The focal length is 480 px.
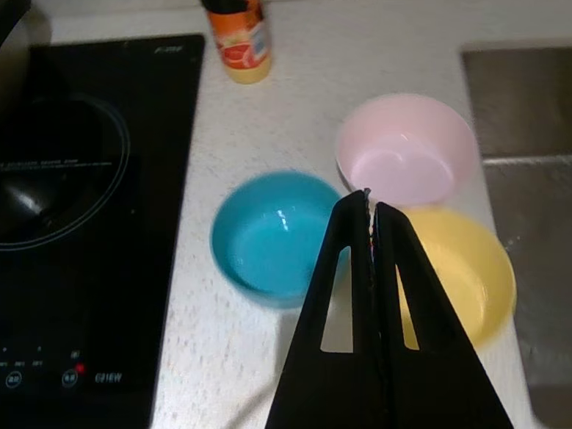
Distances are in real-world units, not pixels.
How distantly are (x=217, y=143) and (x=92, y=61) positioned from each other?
0.200m

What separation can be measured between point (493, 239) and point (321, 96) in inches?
9.08

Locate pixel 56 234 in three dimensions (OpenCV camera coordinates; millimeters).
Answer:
(-203, 18, 439)

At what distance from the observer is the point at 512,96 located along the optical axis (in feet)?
1.542

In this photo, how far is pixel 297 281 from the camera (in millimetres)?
377

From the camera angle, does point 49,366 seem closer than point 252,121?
Yes

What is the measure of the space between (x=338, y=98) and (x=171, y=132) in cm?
17.2

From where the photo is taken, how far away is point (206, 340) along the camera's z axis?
386 millimetres

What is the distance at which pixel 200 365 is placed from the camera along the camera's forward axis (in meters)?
0.376

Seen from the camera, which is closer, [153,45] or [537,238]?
[537,238]

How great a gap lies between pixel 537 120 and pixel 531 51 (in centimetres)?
9.7

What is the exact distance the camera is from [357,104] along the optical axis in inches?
18.99

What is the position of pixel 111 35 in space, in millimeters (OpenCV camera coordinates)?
(-202, -209, 579)

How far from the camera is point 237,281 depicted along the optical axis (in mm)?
360

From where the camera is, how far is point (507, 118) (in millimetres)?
457

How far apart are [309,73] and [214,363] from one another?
31.0 centimetres

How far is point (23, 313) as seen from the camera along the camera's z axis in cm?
40.2

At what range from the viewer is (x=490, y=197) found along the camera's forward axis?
1.362 feet

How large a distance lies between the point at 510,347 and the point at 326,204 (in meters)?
0.183

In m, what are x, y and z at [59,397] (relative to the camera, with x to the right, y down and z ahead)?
(-0.169, 0.136, 0.364)
